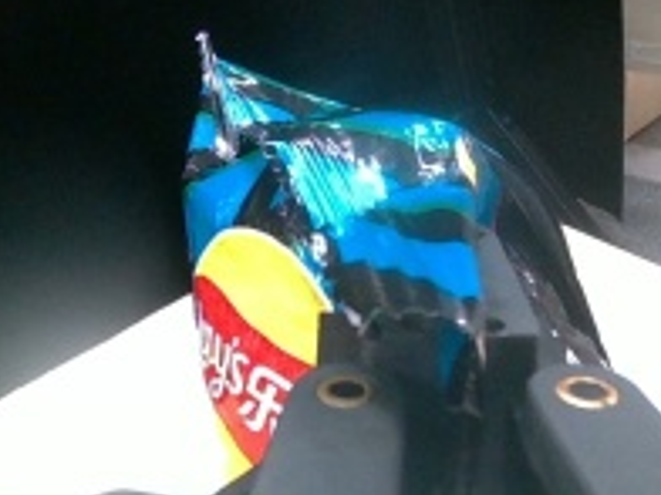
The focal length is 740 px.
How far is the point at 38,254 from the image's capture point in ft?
4.25

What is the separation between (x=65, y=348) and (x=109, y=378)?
3.288ft

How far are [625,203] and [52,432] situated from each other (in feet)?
4.79

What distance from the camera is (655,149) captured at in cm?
175.8

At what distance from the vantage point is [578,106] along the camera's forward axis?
1.33 m

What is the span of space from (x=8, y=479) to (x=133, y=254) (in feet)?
3.29

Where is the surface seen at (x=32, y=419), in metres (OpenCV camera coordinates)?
(-0.177, 0.102, 0.444)

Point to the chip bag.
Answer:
(352, 213)

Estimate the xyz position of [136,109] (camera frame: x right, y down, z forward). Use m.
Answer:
(-0.340, -0.244, 1.299)

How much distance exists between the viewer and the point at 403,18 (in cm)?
151.0

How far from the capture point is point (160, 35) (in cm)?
128.0

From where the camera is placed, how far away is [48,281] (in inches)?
52.08

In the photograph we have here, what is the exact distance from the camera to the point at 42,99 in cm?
121.5

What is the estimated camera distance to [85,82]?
48.89 inches

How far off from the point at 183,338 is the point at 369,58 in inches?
44.81
